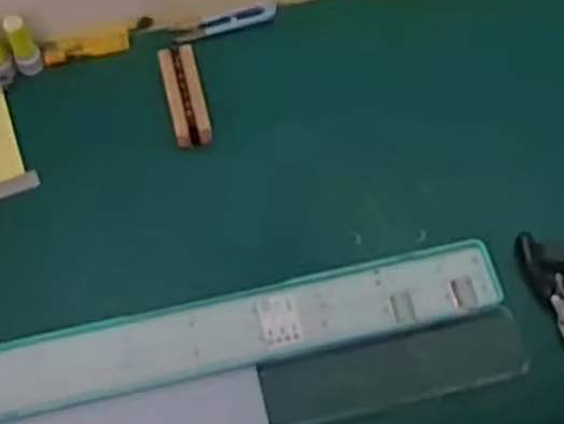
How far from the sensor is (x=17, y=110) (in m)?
0.717

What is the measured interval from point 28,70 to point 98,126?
85 millimetres

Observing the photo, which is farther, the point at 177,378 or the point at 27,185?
the point at 27,185

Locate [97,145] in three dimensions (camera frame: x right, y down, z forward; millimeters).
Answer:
(-166, -59, 729)

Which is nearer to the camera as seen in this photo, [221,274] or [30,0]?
[30,0]

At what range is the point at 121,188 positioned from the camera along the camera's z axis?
751mm

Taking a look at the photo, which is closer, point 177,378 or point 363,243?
point 177,378

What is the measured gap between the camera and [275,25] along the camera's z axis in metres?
0.776

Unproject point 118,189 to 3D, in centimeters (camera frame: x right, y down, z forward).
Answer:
(-15.0, -2.0, 75.0)

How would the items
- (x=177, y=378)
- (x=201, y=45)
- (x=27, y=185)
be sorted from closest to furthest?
(x=177, y=378) → (x=27, y=185) → (x=201, y=45)

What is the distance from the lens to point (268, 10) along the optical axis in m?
0.771

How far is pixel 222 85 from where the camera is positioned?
2.550ft

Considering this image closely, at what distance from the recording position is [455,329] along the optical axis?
629mm

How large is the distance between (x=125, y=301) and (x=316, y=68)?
0.952 ft

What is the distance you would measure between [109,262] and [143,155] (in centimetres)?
10.4

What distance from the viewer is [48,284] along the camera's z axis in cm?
72.7

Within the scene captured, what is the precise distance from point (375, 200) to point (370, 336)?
215 mm

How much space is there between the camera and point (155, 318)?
24.76 inches

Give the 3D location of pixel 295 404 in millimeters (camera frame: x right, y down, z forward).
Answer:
(10, 143, 607)

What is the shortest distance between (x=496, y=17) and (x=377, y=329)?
1.073 feet

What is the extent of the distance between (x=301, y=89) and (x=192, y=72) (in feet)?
0.413

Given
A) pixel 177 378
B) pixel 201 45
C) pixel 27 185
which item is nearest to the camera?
pixel 177 378

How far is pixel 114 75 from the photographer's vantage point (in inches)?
29.54
